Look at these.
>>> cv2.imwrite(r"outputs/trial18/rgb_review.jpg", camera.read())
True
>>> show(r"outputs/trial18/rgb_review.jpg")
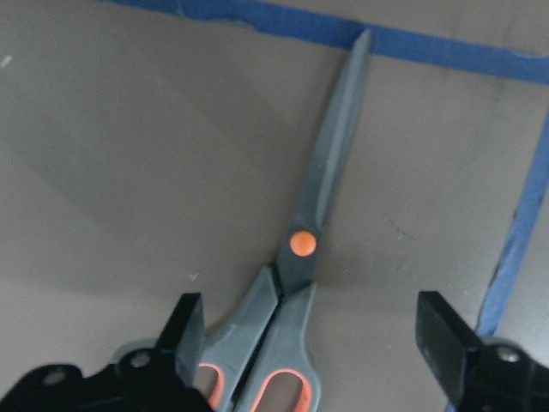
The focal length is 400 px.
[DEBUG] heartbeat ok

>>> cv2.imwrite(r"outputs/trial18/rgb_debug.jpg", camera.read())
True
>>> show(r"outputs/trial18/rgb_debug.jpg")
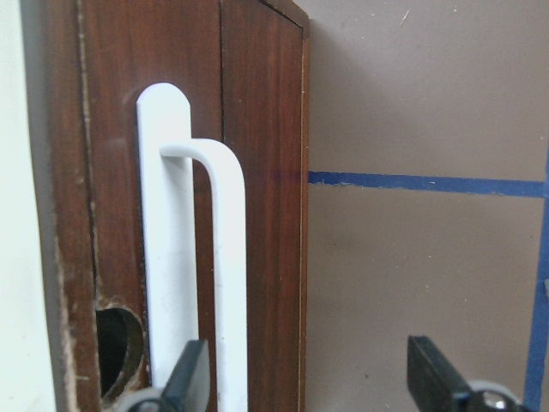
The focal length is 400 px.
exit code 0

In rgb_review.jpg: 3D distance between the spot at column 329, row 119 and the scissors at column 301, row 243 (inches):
2.0
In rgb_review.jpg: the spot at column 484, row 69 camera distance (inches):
6.0
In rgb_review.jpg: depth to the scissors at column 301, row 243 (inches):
6.6
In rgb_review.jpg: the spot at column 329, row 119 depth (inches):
6.1
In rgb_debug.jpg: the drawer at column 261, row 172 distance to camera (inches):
9.5
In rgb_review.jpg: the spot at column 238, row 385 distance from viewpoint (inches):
7.2
